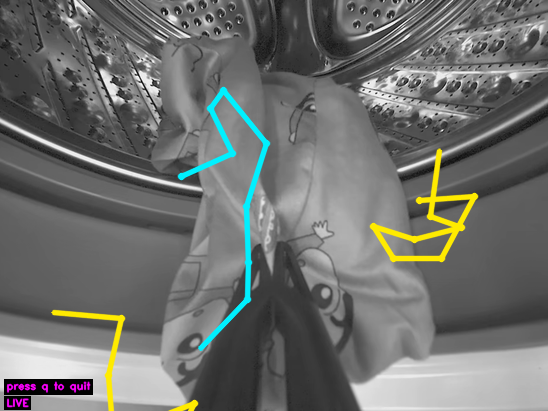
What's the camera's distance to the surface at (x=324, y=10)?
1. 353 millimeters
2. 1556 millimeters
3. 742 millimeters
1
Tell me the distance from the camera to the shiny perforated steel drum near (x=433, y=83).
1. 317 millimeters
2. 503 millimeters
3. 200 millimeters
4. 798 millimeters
1
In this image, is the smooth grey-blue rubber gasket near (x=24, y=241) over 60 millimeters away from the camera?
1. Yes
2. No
1
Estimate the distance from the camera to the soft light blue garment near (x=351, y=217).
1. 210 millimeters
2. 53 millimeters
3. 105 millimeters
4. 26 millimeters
3
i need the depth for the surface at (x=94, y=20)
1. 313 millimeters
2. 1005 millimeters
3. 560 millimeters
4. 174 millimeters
1
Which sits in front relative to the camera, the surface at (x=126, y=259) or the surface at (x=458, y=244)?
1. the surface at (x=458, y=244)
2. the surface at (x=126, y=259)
1
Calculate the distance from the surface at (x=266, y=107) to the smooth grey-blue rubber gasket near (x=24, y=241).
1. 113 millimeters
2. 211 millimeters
1
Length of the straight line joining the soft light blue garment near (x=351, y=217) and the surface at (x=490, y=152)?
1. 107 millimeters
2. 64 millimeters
2
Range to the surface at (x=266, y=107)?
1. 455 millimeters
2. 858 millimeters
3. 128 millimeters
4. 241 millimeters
3
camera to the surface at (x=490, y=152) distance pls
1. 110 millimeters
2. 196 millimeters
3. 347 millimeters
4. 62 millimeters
1
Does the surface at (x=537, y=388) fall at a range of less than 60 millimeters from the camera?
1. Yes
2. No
2
